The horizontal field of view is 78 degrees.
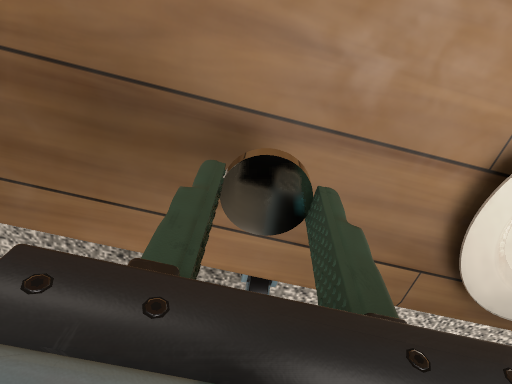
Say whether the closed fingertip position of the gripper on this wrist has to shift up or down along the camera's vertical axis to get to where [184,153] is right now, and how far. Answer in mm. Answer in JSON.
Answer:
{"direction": "up", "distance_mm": 25}

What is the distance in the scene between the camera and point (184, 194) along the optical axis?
0.114 metres

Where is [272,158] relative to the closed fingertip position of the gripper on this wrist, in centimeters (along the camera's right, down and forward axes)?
(0.2, -1.5, -1.2)

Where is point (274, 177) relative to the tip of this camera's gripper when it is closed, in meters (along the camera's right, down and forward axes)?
(0.003, -0.007, -0.007)

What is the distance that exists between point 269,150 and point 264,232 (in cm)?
4.2

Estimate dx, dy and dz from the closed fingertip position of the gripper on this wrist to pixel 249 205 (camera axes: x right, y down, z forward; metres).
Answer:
(-0.008, 0.007, 0.001)

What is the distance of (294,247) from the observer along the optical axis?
0.797 feet

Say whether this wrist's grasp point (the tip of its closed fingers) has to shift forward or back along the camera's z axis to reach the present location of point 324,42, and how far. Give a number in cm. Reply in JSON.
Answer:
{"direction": "forward", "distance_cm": 2.1}

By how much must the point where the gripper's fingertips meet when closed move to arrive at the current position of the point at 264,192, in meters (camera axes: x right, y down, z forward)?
(-0.001, 0.000, -0.003)

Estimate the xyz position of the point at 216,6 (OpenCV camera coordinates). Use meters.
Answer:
(-0.021, -0.098, 0.168)

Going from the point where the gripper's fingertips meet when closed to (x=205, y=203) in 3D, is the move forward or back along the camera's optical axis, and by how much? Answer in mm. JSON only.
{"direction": "back", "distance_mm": 39}

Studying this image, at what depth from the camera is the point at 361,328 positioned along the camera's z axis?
2.53 inches

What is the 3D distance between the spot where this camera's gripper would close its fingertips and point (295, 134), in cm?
6.2

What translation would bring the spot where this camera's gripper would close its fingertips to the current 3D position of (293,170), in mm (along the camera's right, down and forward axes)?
(12, -10, -9)

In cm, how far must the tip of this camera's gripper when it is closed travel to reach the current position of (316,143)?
6.7

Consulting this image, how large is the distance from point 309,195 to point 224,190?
0.040 meters

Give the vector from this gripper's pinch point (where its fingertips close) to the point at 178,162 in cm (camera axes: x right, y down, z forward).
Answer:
(-5.7, -2.0, 6.0)

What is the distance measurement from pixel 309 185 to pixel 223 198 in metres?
0.041

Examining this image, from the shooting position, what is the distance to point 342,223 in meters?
0.122

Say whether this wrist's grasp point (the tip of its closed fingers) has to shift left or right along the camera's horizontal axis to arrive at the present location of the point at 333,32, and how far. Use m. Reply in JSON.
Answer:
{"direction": "right", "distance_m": 0.036}
